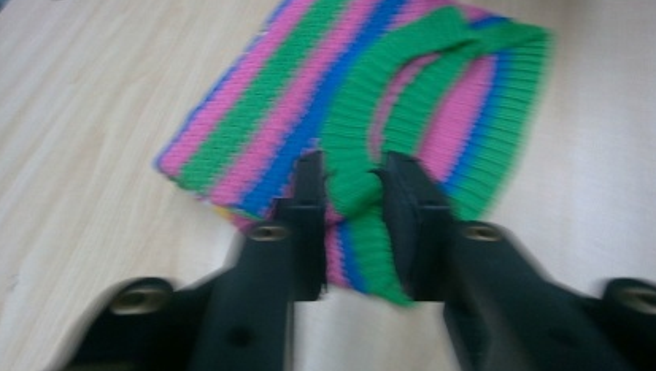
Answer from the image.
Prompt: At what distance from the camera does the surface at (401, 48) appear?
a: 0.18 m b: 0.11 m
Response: a

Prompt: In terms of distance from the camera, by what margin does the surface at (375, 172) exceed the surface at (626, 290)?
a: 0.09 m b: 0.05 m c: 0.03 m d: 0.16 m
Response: a

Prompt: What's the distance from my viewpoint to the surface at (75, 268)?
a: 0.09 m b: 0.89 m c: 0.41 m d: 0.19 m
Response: d

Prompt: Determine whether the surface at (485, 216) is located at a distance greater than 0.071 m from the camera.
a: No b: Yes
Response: b

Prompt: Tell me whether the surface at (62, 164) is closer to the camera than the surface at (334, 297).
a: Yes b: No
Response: b

